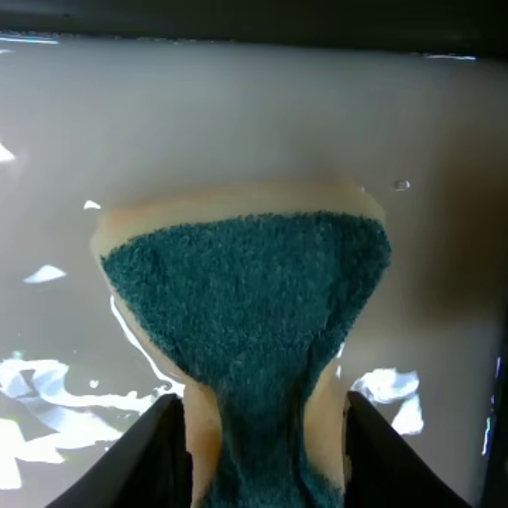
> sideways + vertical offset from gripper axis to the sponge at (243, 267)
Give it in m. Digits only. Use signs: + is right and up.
-0.003, 0.033
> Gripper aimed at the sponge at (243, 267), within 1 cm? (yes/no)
no
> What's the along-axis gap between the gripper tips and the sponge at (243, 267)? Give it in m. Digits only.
0.005
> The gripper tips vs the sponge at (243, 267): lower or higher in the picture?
lower
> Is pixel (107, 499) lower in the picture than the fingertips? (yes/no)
yes
